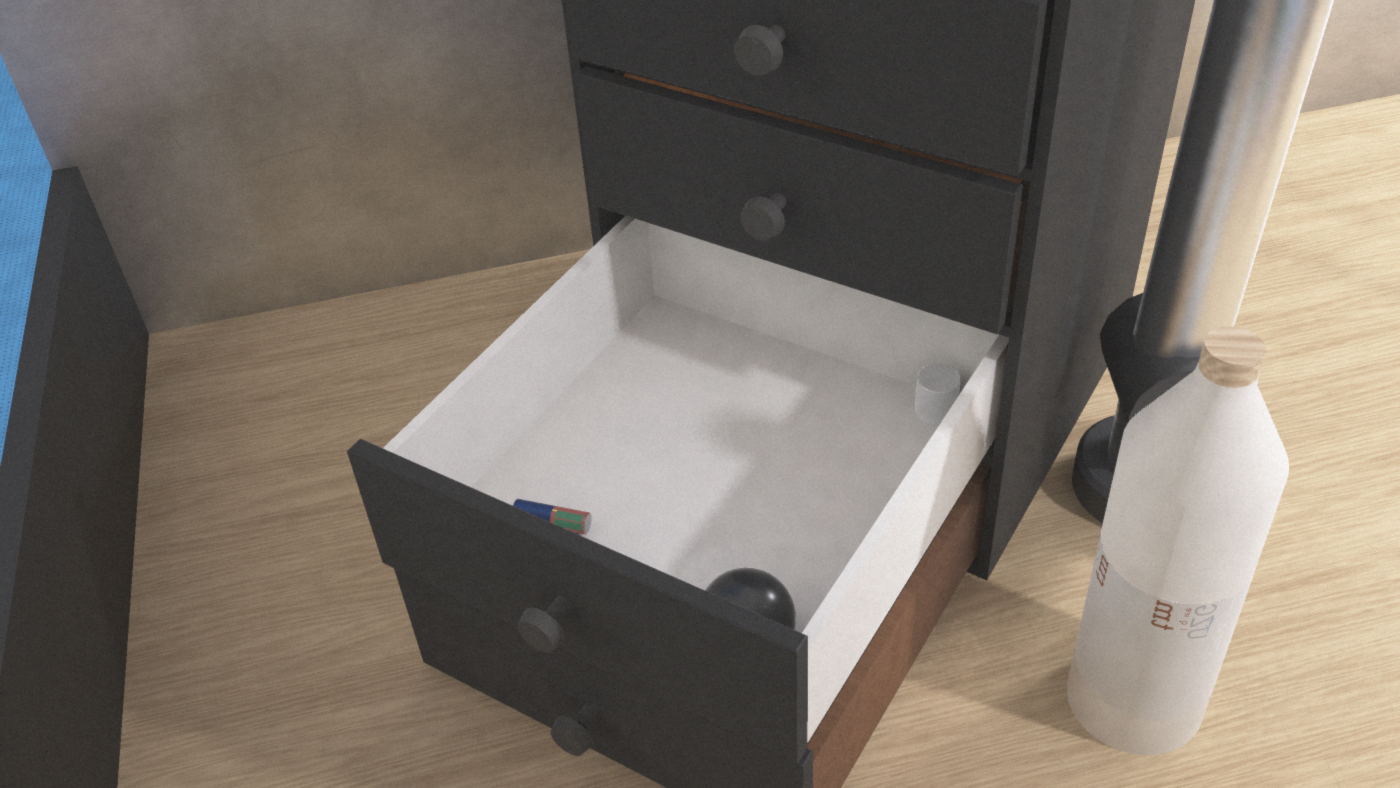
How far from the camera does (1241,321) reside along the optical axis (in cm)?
118.3

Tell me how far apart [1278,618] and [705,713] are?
17.38 inches

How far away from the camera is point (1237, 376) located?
2.280ft

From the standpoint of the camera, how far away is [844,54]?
29.87 inches

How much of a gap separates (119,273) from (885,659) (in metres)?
0.751

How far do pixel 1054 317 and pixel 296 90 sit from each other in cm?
64.1

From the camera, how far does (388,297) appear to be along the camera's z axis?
1.267m

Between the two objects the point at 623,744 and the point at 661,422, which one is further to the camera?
the point at 661,422

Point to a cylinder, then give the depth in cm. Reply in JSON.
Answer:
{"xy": [936, 392], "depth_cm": 91.1}

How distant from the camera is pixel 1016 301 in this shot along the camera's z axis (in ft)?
2.682

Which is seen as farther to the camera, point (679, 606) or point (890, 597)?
point (890, 597)

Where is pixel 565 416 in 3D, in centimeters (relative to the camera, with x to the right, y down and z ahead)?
(-9.4, 1.6, 95.7)

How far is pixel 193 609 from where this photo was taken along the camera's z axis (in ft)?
3.307

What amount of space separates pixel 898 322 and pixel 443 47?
46.7 cm

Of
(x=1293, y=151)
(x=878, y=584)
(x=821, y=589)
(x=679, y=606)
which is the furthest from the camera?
(x=1293, y=151)

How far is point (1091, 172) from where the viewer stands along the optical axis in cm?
85.1

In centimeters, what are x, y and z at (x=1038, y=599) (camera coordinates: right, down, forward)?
(24.1, 14.6, 97.6)

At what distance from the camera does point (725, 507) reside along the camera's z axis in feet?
2.909
